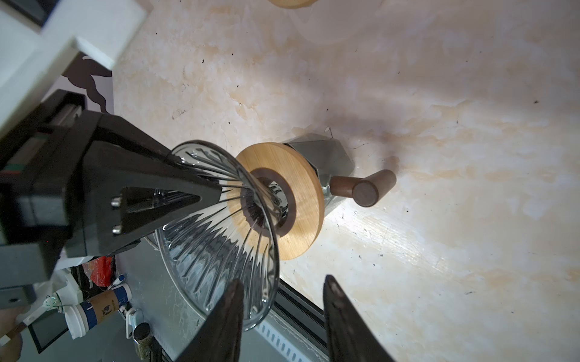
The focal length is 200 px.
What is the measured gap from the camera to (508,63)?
0.162 metres

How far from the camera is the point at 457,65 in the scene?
178 millimetres

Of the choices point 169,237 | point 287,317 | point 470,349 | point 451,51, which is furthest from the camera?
point 287,317

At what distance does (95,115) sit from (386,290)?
1.033 feet

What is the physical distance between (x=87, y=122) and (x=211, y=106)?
0.802 ft

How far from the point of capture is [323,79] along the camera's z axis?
0.240 metres

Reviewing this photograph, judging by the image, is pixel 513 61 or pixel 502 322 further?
pixel 502 322

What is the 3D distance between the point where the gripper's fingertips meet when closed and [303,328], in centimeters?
29.3

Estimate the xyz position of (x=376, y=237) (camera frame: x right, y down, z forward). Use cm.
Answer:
(11.2, 7.3, 24.0)

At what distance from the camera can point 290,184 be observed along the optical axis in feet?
0.537

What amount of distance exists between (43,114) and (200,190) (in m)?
0.087

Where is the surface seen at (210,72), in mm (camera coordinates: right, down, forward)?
(-117, -153, 334)

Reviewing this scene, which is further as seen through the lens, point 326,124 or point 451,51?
point 326,124

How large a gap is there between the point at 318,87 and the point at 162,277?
1.974 feet

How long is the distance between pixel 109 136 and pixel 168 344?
0.730 meters

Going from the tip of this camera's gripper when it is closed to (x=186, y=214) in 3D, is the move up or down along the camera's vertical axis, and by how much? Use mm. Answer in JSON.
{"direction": "up", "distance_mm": 21}

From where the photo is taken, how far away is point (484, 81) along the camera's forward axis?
17.1 centimetres

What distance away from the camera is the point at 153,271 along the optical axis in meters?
0.571

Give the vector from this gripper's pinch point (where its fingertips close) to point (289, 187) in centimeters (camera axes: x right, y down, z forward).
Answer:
(0.7, -3.8, 7.0)

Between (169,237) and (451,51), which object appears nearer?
(169,237)

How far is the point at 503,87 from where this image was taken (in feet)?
0.545

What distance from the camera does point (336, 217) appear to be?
263mm

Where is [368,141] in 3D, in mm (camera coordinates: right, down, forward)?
(97, -31, 226)

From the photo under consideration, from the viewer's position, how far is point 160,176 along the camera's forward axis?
0.387 ft

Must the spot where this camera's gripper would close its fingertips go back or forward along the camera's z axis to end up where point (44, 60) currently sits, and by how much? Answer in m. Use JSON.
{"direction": "back", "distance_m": 0.020}

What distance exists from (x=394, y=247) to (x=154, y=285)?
25.50 inches

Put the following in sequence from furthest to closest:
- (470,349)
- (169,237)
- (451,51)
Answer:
(470,349) → (451,51) → (169,237)
